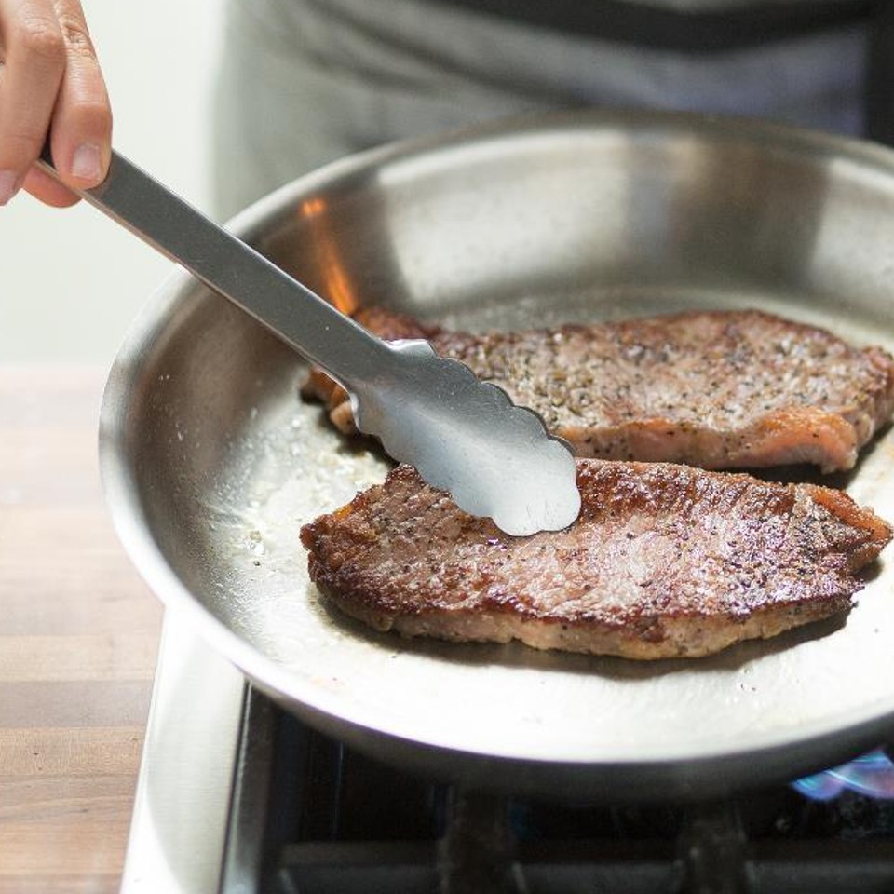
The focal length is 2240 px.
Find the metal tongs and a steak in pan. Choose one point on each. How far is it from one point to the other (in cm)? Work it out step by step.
Metal tongs: pixel (369, 370), depth ≈ 67.0 cm
Steak in pan: pixel (677, 386), depth ≈ 73.8 cm
Difference in the image plane ≈ 9.3 cm
Depth difference = 73.8 − 67.0 = 6.8 cm
Straight-line distance = √(difference in the image plane² + depth difference²) = √(9.3² + 6.8²) = 11.5 cm
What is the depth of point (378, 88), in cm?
80.7
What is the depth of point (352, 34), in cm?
79.5
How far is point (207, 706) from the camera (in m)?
0.630
